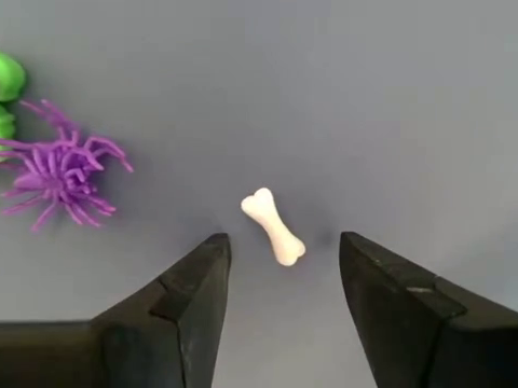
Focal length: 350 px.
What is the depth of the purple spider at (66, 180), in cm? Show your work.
Actual size ≈ 3.1 cm
Edges: (6, 139), (113, 213)
Size in the image = sqrt((113 - 6)^2 + (213 - 139)^2) = 130 px
Distance from the camera = focal length * actual size / size in the image = 350 * 3.1 / 130 = 8.3 cm
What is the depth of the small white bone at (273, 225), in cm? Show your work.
Actual size ≈ 2.4 cm
Edges: (253, 195), (296, 260)
Size in the image = sqrt((296 - 253)^2 + (260 - 195)^2) = 78 px
Distance from the camera = focal length * actual size / size in the image = 350 * 2.4 / 78 = 10.8 cm
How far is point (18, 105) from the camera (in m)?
0.09
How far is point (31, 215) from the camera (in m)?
0.10
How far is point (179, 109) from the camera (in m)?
0.10
